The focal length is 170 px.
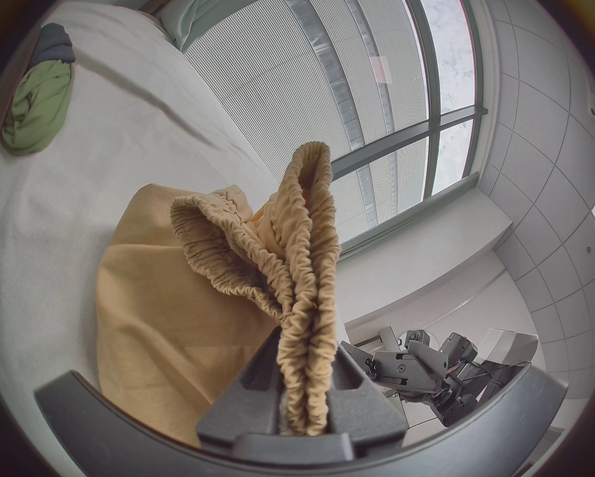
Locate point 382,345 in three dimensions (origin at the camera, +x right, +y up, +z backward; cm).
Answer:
(113.7, -142.1, -182.7)

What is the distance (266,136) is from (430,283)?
2.170 m

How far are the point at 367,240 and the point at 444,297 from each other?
1545 mm

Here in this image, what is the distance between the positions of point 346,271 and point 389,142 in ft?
4.804

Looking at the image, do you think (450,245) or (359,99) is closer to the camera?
(359,99)

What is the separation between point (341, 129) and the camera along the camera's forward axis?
1.114m

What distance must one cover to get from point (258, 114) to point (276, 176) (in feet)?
1.643

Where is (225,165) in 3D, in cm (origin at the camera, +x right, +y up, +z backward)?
(-21.7, 22.0, -45.4)

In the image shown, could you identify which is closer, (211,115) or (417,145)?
(211,115)

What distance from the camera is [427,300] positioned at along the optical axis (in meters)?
1.931

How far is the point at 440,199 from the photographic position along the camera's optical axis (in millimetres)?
1693

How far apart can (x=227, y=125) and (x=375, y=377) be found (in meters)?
0.961

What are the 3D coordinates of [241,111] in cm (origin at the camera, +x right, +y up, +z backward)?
(-34.7, 78.9, -85.1)

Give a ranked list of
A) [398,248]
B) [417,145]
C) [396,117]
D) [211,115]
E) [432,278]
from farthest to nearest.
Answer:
[398,248]
[432,278]
[417,145]
[396,117]
[211,115]

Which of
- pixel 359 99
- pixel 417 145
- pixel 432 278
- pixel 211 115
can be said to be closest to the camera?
pixel 211 115

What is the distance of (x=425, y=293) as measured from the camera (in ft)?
6.164

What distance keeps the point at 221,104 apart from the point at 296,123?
0.503 meters

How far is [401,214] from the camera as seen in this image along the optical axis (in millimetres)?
1800

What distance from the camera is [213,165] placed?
38.5cm

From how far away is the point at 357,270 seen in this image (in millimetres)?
1918

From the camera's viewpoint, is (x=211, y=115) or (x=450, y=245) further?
(x=450, y=245)

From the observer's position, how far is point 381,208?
1.779 metres

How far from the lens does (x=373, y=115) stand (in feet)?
3.484
